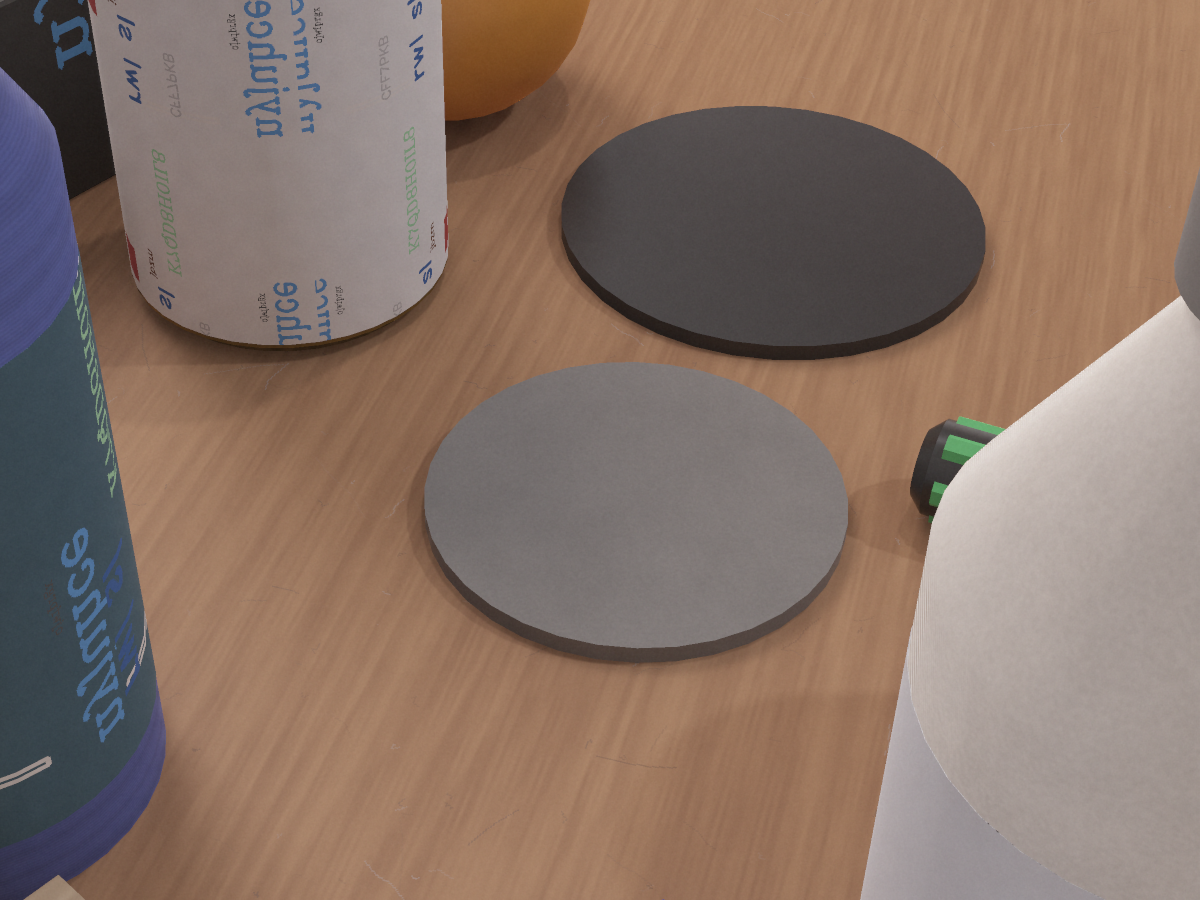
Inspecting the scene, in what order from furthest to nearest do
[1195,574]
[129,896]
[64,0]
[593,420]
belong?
1. [64,0]
2. [593,420]
3. [129,896]
4. [1195,574]

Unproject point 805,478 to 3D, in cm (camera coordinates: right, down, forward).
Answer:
(4.3, 0.6, 40.2)

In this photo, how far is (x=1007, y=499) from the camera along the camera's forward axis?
206 mm

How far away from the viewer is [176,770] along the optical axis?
34.4 cm

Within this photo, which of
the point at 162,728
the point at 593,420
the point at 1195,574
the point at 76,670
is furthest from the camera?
the point at 593,420

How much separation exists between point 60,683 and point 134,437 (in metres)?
0.12

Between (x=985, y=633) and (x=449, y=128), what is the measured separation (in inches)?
13.14

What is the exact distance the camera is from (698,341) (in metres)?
0.44

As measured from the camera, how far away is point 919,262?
461 mm

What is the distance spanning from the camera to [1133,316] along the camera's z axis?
0.45 meters

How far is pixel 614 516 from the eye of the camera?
392mm

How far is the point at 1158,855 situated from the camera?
0.20 m

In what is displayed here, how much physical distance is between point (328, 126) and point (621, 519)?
0.10 metres

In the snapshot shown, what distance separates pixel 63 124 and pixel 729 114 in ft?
0.56

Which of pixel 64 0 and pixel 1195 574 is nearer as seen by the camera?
pixel 1195 574

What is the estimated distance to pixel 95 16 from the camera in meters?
0.40

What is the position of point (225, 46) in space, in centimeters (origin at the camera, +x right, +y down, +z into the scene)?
(-7.4, -7.9, 38.1)

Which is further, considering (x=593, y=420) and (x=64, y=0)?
(x=64, y=0)

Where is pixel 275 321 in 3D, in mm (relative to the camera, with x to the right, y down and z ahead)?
(-71, -28, 425)

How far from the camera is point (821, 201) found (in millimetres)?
480

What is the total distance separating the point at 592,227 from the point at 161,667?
0.535 feet

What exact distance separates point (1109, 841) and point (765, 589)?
7.15 inches
